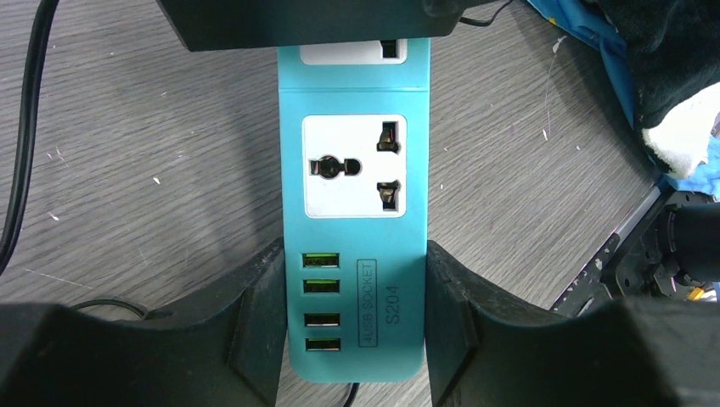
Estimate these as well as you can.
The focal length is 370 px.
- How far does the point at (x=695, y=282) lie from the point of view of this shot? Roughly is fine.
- 0.29 meters
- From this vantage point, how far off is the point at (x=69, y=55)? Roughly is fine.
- 0.14 meters
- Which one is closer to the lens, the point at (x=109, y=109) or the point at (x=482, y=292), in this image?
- the point at (x=482, y=292)
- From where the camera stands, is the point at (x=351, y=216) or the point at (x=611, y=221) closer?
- the point at (x=351, y=216)
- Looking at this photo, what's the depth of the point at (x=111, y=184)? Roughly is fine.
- 0.14 meters
